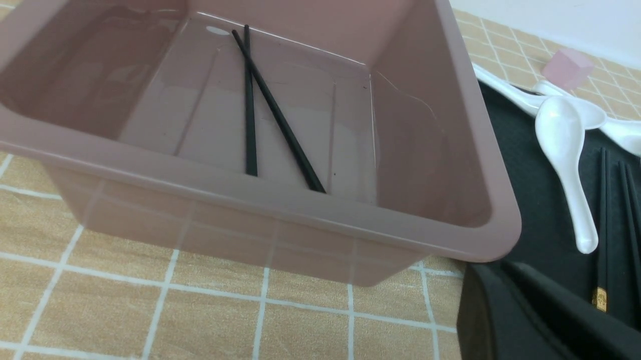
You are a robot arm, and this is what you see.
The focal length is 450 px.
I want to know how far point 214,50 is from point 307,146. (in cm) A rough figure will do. 12 cm
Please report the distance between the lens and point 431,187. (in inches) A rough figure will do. 10 in
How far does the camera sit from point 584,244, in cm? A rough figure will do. 34 cm
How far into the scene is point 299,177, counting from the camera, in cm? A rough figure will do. 31 cm
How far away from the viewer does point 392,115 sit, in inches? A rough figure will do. 13 in
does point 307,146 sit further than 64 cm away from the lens no
